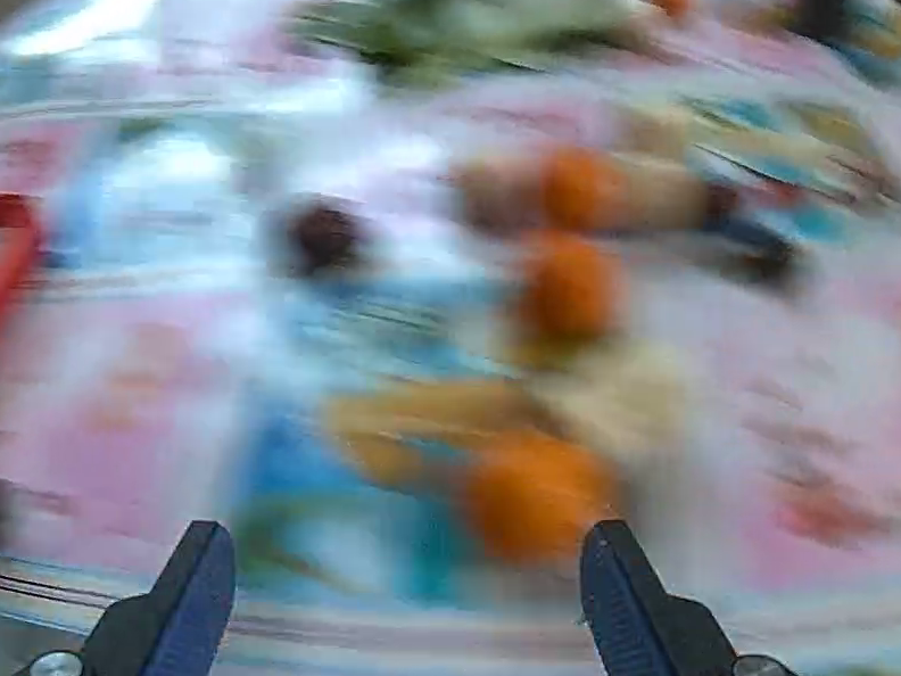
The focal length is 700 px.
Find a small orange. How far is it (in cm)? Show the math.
Location: (535, 491)
Edges: (483, 547), (578, 446)
Size in pixels = sqrt((578 - 483)^2 + (547 - 446)^2) = 139 px
True size: about 3.3 cm
Distance = focal length * true size / size in pixels = 700 * 3.3 / 139 = 16.6 cm
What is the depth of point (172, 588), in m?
0.092
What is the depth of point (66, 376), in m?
0.249
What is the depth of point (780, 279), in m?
0.221
